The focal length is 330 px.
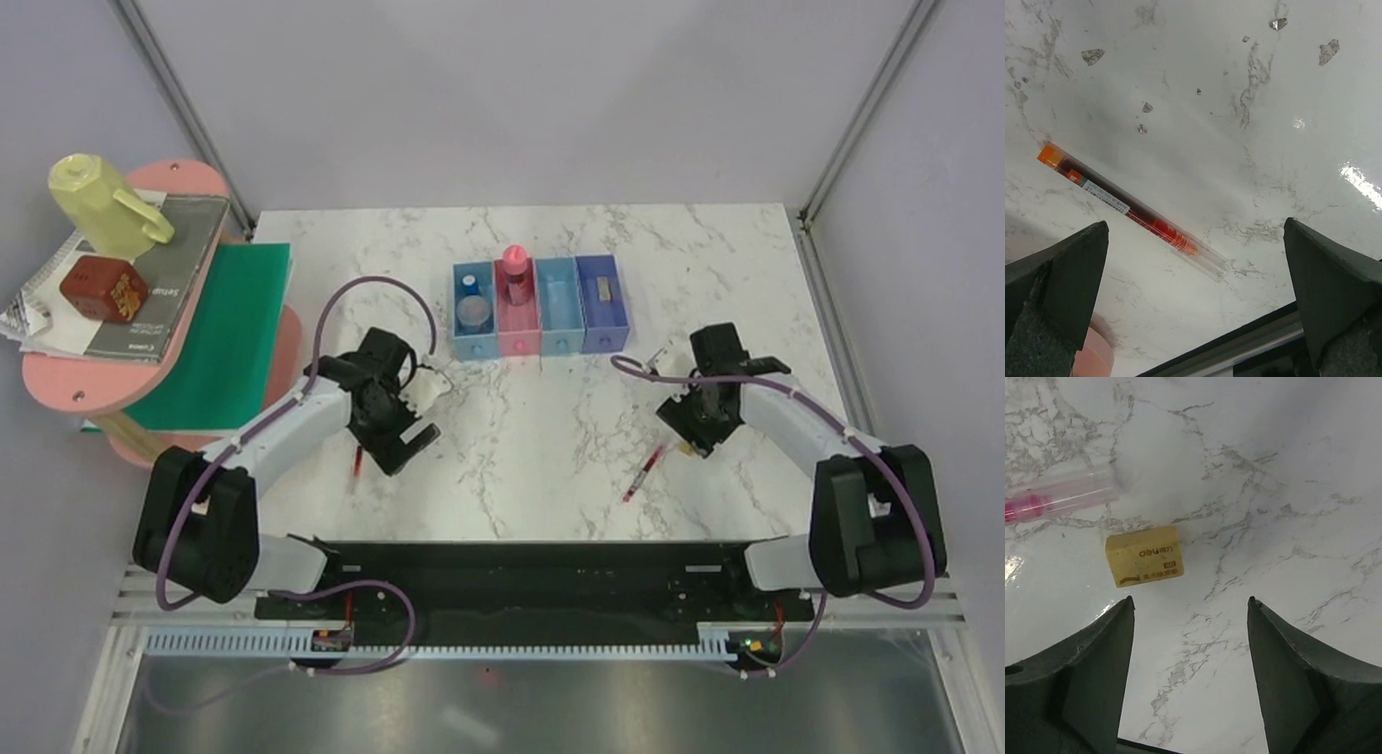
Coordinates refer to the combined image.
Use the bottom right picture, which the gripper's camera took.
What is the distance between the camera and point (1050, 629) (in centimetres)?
17.8

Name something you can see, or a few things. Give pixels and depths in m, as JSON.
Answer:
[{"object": "block", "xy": [1145, 556], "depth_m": 0.144}]

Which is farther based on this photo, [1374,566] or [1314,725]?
[1374,566]

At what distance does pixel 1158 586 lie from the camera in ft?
0.563

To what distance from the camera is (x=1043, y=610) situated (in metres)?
0.169

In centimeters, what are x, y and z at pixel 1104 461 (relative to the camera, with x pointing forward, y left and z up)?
(12.8, 3.5, 4.1)

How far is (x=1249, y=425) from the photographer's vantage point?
12.9cm

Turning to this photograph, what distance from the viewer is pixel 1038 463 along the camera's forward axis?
12.5 centimetres

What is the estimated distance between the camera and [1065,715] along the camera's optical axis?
0.230ft

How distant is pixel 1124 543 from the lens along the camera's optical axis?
0.470ft

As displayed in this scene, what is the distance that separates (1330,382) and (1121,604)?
120 millimetres

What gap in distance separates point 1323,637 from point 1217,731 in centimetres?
12.9

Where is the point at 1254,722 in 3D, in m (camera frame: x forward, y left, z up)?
(0.281, -0.052, -0.135)

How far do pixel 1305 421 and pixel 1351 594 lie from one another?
11.4cm

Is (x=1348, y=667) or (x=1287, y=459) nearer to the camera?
(x=1348, y=667)

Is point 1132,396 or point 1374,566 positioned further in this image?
point 1374,566

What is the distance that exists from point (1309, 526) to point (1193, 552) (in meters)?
0.059

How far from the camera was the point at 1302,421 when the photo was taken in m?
0.131
